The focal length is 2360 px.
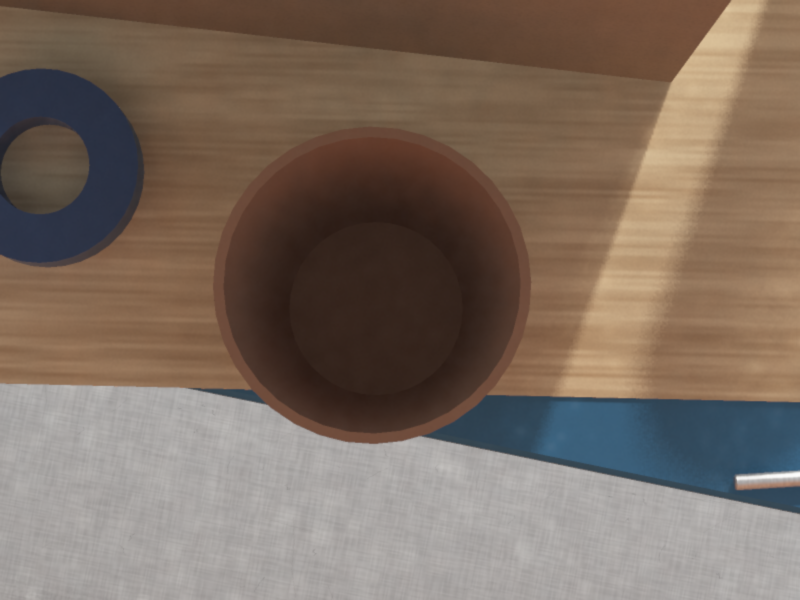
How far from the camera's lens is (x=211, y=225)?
78.9 centimetres

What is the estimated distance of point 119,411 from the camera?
149.3 cm

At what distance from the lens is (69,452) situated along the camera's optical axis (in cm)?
149.2

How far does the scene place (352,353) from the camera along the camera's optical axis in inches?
30.78

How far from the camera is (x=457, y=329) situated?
0.782 metres

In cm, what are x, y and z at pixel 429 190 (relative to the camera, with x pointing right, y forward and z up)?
(0.9, 72.2, 3.3)

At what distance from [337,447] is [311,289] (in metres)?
0.716

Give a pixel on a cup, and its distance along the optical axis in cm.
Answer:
(372, 285), 78.3 cm

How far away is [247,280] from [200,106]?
10.5 centimetres

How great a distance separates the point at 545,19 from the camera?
2.317ft

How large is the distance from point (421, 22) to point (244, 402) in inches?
30.76

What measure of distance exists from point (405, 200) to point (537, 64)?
7.5cm

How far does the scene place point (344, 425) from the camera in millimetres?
682

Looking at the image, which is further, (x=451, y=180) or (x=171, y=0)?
(x=171, y=0)

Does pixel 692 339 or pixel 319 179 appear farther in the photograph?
pixel 692 339

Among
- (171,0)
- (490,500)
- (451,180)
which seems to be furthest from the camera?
(490,500)

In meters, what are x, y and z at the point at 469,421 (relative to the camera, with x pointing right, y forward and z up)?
(0.023, 0.785, -0.040)

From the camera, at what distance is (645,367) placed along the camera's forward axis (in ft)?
2.577
